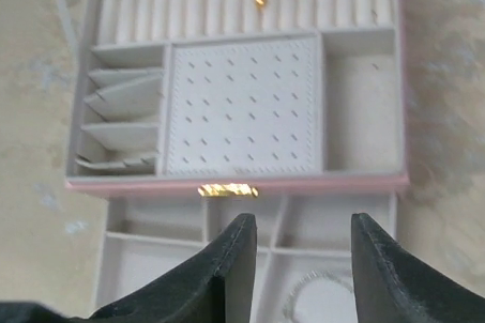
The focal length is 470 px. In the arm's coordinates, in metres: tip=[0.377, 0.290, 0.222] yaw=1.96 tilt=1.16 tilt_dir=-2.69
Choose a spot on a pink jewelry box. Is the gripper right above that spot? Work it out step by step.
Pink jewelry box: at (240, 83)
Where the gripper would land: (347, 266)
Offset right in the picture ≈ -0.063 m
Offset up in the picture ≈ 0.117 m
Picture right, in the arm's axes = (cos(yaw), sin(yaw)) = (cos(1.96), sin(1.96)) = (-0.379, 0.925)
Picture up, in the arm's axes = (-sin(yaw), cos(yaw)) = (-0.925, -0.379)
Move = offset right × picture right + offset up × picture up = -0.063 × (-0.379, 0.925) + 0.117 × (-0.925, -0.379) = (-0.084, -0.103) m
Target = tip + move = (0.377, 0.290) + (-0.084, -0.103) = (0.293, 0.187) m
Length of the move = √((-0.084)² + (-0.103)²) = 0.133 m
Lined up (within 0.02 m)? 0.133 ≥ 0.02, so no
